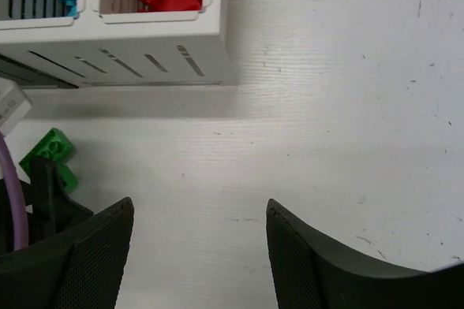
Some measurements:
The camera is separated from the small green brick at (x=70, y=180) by 13.8 inches.
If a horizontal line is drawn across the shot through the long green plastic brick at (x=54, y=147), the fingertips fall below it.
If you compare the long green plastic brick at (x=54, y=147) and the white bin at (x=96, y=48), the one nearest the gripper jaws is the white bin.
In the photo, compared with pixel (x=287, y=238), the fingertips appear higher.
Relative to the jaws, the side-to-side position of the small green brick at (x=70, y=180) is 6.1 inches left.
